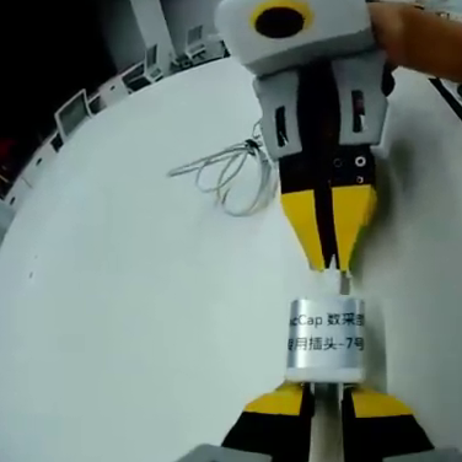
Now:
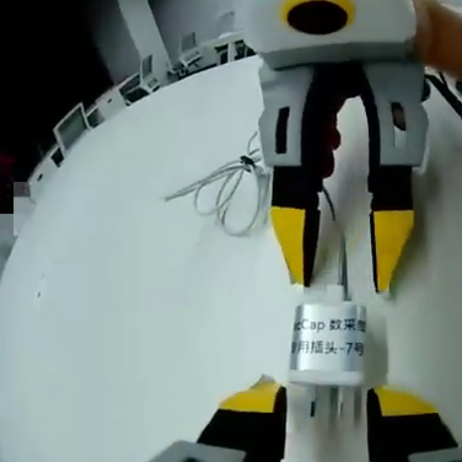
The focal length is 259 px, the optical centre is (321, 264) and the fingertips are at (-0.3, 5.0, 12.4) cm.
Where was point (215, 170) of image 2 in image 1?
[219, 151]
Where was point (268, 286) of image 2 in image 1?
[271, 271]
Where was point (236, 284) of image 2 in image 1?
[236, 264]
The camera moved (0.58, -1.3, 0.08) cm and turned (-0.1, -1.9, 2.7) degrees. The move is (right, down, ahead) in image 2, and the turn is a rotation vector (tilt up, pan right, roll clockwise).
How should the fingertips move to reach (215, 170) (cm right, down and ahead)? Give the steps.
In image 1: (219, 151)
Lens distortion: too large to triangulate
Depth by eye: about 24.8 cm
Right of the camera: about -11.3 cm
Down from the camera: about -10.1 cm
From the fingertips = (right, down, depth) - fingertips = (-11.3, -10.1, 24.8) - (-0.3, 5.0, 12.4) = (-11.0, -15.1, 12.4) cm
Between the fingers? no
